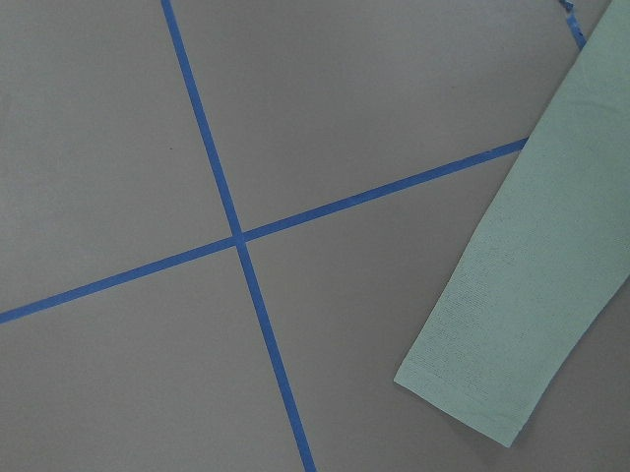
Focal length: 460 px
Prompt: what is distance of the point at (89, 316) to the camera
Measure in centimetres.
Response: about 45.3 cm

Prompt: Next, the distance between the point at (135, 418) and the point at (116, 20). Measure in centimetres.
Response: about 41.8 cm

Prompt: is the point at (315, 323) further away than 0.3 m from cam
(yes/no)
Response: yes

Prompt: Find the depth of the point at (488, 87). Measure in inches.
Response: about 18.5 in

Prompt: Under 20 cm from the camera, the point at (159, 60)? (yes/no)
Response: no

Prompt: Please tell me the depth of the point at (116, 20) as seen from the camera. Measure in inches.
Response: about 19.7 in

